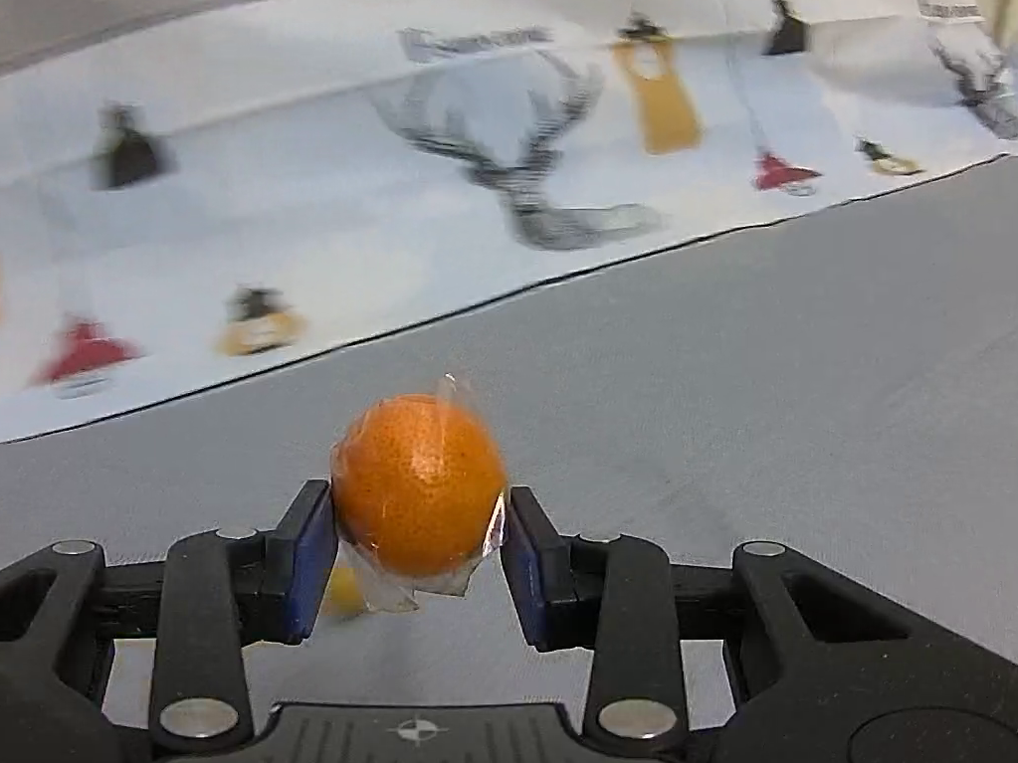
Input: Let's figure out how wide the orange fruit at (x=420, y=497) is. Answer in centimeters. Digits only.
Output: 3.1
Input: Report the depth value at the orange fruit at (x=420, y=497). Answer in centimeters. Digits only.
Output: 12.6
